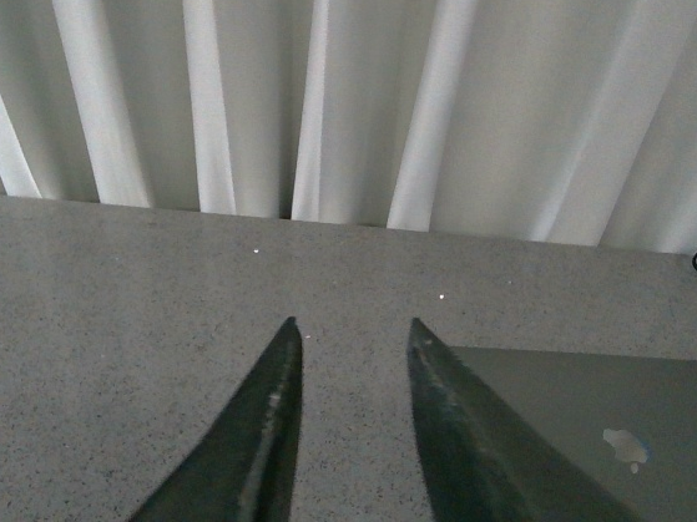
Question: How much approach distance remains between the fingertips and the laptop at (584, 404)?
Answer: 21.3 cm

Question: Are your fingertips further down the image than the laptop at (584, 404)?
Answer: no

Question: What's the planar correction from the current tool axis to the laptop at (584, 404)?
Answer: 23.3 cm to the right, 27.1 cm down

